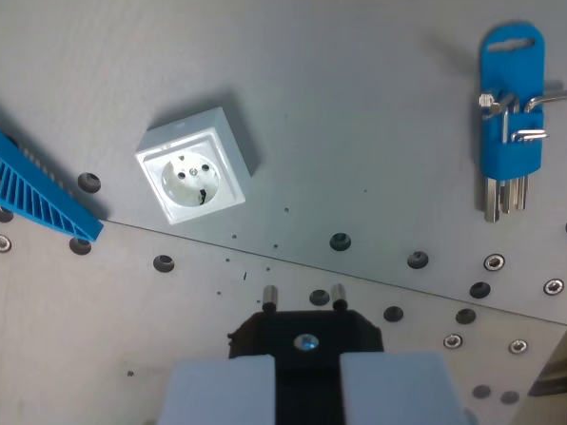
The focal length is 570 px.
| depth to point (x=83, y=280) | 20.1 inches. |
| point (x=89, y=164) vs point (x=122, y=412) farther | Point (x=122, y=412). |
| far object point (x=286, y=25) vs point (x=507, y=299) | Point (x=507, y=299). |
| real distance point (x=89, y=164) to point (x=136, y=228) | 2.5 inches. |
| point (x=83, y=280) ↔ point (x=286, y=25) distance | 11.0 inches. |
